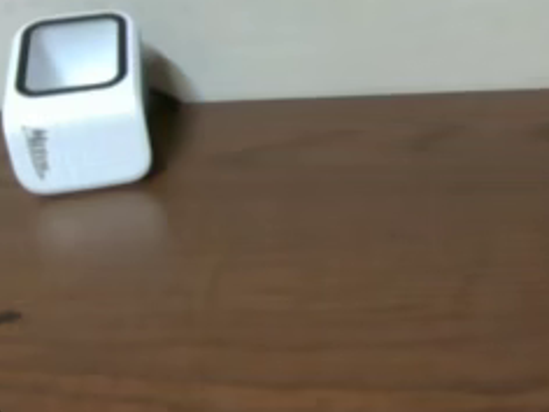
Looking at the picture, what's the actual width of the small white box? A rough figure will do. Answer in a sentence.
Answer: It's about 9 cm across.
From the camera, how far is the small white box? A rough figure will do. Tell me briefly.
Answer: Somewhere near 48 cm.
